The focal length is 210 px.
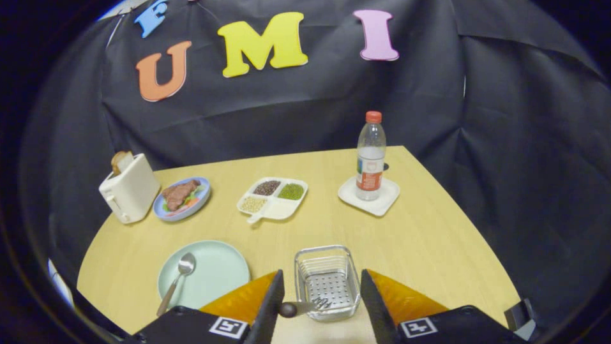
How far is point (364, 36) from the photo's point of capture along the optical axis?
64.1 centimetres

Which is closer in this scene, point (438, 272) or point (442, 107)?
point (438, 272)

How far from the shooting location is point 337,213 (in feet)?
1.452

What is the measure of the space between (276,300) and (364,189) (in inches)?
14.66

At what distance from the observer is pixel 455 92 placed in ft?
2.193

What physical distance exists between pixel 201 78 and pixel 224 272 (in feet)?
2.801

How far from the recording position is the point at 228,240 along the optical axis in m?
0.400

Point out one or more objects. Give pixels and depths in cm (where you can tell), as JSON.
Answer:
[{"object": "wire cutlery holder", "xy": [327, 281]}, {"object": "pale wooden table", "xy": [426, 249], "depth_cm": 31.1}, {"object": "cream toaster", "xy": [129, 188]}, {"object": "clear plastic bottle", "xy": [371, 156]}, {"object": "white square coaster", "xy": [386, 201], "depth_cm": 44.4}, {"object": "fork", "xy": [303, 307]}]

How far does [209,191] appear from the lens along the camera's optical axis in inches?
22.07

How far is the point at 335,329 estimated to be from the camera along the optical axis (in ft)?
0.665

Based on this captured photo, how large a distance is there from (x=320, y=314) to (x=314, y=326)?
5.0cm

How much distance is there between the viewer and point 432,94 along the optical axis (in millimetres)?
725

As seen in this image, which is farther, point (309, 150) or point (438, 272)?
point (309, 150)

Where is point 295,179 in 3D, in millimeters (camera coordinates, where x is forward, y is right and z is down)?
(594, -30, 25)

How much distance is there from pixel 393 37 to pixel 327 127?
566mm

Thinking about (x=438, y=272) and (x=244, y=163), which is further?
(x=244, y=163)

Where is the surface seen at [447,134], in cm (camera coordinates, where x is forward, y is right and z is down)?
(79.2, 66.2, -21.5)

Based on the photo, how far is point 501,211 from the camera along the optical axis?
527mm
